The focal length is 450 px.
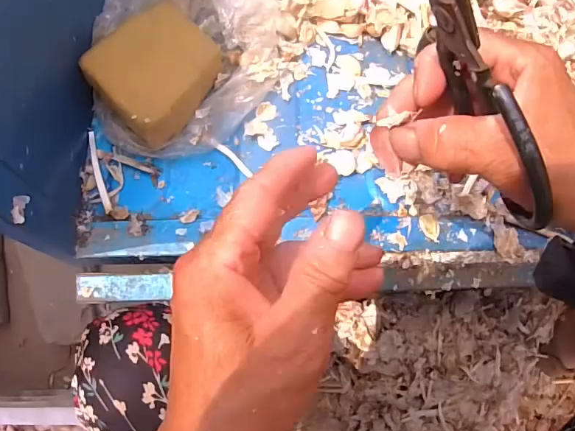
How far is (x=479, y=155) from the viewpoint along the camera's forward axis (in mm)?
174

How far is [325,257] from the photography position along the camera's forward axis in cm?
17.2

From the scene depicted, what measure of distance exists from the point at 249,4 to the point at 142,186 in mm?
172

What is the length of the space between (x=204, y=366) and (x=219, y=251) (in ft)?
0.141

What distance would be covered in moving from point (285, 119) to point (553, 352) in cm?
54.8

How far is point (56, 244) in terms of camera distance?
0.919 ft

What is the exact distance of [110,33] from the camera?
0.327m

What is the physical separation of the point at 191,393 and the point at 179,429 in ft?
0.058

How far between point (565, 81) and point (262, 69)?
0.787ft

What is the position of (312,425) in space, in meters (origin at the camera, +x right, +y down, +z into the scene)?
(0.032, 0.280, 0.559)

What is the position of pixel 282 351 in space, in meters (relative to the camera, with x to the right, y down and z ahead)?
(-0.002, 0.048, 0.156)

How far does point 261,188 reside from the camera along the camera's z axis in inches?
7.34

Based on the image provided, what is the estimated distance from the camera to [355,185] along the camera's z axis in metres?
0.337

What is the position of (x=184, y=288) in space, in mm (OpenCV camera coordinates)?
(-39, 27, 167)

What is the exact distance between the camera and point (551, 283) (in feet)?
0.741

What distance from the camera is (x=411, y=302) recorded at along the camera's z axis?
534mm

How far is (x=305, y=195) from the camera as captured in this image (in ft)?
0.722
